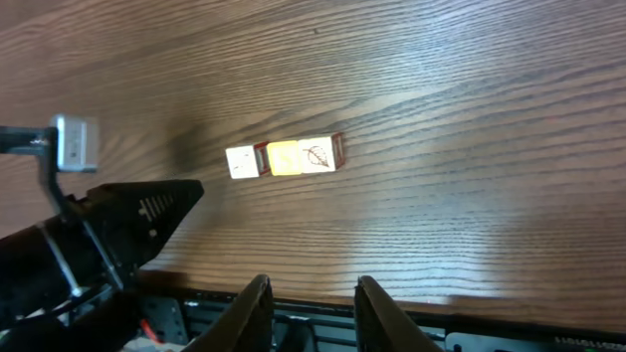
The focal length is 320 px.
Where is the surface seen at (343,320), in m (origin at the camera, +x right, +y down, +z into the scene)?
(0.031, 0.144, 0.322)

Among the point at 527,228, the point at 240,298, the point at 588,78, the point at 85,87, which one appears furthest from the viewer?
the point at 85,87

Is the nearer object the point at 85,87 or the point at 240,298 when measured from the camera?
the point at 240,298

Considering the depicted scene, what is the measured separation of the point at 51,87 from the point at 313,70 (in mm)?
378

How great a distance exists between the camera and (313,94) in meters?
0.293

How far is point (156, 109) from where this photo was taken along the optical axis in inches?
14.43

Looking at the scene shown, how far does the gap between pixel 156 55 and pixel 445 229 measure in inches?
13.49

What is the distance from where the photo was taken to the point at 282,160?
0.939 feet

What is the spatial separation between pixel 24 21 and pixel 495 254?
0.608 metres

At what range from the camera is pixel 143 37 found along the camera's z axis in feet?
1.145

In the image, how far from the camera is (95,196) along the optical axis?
247mm

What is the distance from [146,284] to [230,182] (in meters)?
0.219

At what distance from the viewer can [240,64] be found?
313 millimetres

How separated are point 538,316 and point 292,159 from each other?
0.805 feet

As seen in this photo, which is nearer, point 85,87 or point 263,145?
point 263,145

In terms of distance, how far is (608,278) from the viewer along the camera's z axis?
242 mm

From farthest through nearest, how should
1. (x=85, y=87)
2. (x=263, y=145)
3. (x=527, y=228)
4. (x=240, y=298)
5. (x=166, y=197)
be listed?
(x=85, y=87), (x=263, y=145), (x=166, y=197), (x=527, y=228), (x=240, y=298)

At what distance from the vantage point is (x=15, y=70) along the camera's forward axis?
445 millimetres

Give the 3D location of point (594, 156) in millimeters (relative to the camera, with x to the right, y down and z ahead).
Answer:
(199, -14, 227)

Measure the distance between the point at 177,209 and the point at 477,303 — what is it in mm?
280

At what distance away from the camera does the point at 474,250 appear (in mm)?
274

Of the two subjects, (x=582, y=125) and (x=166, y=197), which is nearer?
(x=582, y=125)

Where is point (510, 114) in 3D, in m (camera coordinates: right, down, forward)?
(0.147, -0.046, 0.239)
